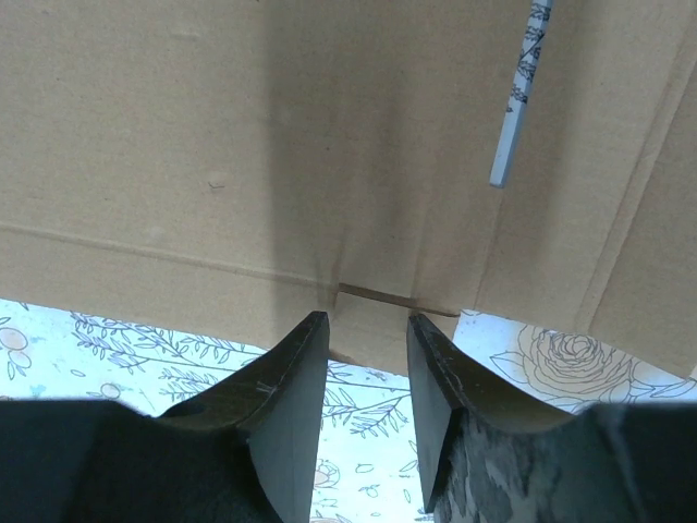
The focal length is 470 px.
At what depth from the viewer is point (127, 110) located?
14.0cm

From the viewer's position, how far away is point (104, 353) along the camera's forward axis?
0.612ft

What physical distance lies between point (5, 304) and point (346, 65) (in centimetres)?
16.0

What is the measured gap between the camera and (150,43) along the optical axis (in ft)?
0.429

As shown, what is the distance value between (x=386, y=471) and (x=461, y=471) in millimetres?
134

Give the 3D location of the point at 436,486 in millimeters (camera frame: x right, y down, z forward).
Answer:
(16, 42, 87)

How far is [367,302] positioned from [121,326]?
95mm

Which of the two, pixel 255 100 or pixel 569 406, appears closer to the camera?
pixel 255 100

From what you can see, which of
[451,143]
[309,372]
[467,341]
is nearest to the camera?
[309,372]

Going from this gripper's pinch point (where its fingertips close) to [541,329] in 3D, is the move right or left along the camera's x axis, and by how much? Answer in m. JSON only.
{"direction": "right", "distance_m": 0.056}

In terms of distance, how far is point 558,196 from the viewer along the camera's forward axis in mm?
129

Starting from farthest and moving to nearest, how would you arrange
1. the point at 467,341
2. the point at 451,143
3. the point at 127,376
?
the point at 127,376 → the point at 467,341 → the point at 451,143

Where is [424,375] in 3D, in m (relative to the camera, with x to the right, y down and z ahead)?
(0.017, 0.025, 0.104)

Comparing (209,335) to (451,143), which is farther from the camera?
(209,335)

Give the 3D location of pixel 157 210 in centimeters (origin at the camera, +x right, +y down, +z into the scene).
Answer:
(-6.1, -1.6, 15.2)

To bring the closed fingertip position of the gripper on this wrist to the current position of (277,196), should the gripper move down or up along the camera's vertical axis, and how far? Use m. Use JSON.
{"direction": "up", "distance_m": 0.040}

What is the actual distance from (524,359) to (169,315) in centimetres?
12.3

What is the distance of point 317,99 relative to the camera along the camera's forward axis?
130 mm

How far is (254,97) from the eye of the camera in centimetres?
13.2

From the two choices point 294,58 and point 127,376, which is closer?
point 294,58

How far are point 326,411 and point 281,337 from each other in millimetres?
37

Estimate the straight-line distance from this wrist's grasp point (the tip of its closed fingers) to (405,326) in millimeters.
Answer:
14

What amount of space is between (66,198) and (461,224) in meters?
0.126

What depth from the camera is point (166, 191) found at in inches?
5.86

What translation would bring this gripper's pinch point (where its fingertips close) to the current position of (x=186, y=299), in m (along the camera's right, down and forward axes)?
(-0.061, -0.007, 0.015)

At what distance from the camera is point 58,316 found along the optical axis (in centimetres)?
18.3

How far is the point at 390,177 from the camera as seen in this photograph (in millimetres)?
135
